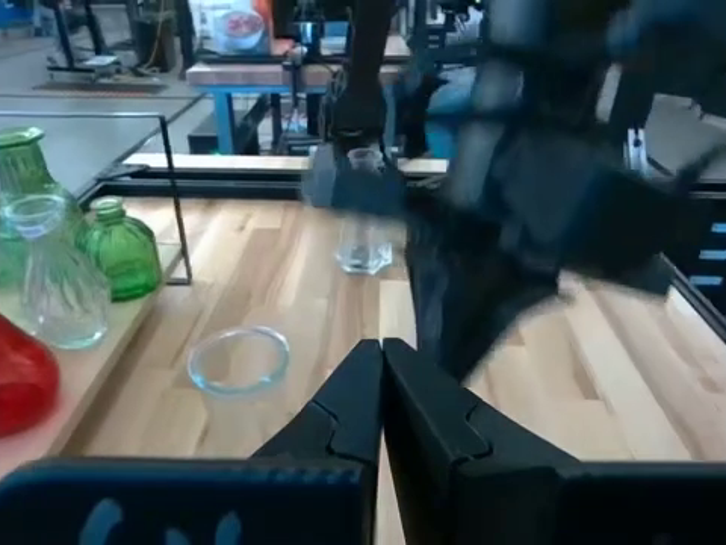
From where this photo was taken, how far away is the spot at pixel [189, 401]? The z-distance from the camera to the spot at pixel [189, 401] is 38.4 centimeters.
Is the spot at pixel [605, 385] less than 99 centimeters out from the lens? yes
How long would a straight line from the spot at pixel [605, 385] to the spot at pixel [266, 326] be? Measured in 3D, the distance from the spot at pixel [605, 385] to the spot at pixel [266, 326] is 30.3 centimeters.
